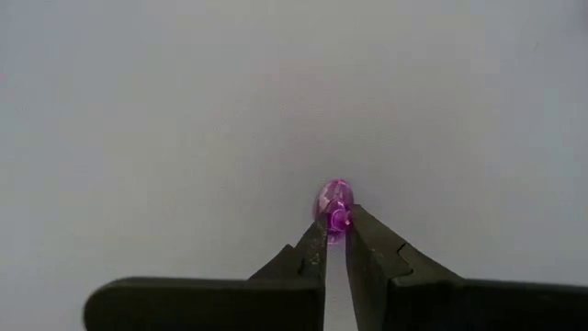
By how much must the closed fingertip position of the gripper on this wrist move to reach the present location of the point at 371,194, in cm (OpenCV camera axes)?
(1.8, -1.0, 0.0)

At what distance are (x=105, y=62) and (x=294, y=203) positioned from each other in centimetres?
9.1

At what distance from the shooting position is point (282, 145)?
11.1 centimetres

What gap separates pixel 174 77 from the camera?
0.369 feet

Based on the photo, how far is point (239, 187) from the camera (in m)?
0.111

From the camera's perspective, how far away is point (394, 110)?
0.361ft

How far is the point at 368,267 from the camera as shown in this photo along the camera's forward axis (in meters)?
0.068

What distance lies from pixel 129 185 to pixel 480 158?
13.2cm

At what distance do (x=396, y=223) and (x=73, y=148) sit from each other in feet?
0.413

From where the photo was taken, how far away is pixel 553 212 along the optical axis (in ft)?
0.354

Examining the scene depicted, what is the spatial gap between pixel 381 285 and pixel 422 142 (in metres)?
0.066

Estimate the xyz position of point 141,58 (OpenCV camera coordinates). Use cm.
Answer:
(-6.0, -4.2, 11.3)

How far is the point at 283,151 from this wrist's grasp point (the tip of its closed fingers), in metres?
0.030

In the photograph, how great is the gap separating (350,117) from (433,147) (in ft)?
0.106

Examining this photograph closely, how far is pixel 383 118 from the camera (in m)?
0.110

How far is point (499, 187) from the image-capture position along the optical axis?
0.356ft

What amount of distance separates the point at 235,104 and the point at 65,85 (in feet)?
0.219

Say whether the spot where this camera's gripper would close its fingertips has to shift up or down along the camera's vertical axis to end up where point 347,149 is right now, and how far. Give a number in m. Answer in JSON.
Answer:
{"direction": "up", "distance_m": 0.026}

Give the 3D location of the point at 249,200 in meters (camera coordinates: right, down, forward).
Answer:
(-0.018, 0.012, 0.111)

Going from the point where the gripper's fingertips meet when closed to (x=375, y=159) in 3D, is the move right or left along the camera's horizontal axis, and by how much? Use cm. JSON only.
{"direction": "right", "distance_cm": 1.9}

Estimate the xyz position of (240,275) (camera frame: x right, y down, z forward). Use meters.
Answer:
(-0.021, 0.040, 0.110)

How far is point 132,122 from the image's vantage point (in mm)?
113
